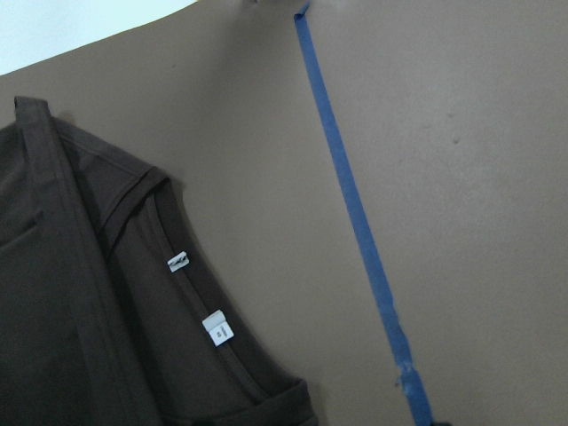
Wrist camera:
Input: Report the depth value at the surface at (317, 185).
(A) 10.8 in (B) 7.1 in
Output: (A)
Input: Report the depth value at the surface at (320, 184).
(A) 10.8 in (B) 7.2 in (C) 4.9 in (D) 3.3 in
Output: (A)
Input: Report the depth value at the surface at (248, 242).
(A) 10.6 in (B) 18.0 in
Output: (A)
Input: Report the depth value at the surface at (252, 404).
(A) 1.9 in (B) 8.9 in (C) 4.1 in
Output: (B)
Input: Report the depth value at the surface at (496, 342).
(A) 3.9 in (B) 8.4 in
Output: (B)
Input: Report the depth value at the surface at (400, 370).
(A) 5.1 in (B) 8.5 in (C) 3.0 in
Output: (B)
